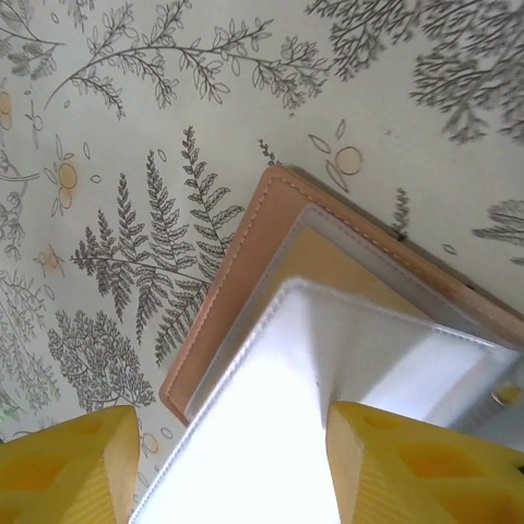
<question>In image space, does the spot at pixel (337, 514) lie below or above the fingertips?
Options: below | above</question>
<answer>below</answer>
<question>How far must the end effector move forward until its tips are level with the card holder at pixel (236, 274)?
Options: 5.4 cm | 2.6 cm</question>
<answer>5.4 cm</answer>
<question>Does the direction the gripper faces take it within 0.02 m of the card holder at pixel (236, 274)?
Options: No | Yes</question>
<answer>Yes</answer>
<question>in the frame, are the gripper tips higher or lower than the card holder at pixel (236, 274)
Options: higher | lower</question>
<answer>lower</answer>
